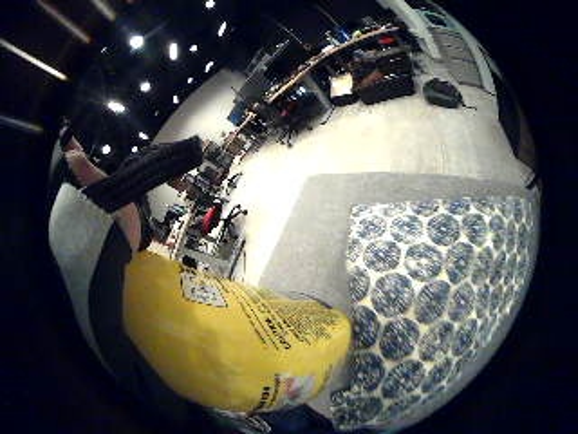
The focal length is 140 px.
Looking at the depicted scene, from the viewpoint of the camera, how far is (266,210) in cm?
160.4

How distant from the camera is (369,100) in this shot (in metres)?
1.05

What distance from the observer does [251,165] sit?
3.03m

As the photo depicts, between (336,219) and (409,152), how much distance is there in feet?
2.92

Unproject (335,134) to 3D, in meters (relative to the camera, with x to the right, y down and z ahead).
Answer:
(0.451, -0.802, 1.322)

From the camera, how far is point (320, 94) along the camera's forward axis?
148.8 centimetres

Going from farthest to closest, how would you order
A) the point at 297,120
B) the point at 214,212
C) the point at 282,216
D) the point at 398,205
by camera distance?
the point at 297,120, the point at 214,212, the point at 282,216, the point at 398,205

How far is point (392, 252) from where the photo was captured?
4.29 inches

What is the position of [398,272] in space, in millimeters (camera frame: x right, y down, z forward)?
(92, 56, 93)

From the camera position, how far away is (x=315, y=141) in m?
1.55

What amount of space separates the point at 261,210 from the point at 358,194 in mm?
1566

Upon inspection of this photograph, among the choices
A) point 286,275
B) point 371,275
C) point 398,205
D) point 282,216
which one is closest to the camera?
point 371,275

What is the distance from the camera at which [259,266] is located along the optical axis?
1190 millimetres

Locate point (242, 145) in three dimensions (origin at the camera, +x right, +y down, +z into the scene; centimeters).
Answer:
(-172.0, -216.9, 423.6)

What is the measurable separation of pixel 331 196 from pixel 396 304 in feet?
0.72

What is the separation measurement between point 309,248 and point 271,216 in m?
1.25

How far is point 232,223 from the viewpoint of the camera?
2.25 metres

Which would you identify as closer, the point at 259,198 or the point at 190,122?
the point at 259,198

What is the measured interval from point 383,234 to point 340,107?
2.06 metres

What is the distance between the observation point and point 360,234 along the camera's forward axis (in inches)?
5.87

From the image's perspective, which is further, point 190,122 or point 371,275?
point 190,122

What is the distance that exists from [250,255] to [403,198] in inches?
58.17

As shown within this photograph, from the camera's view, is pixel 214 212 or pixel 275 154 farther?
pixel 275 154
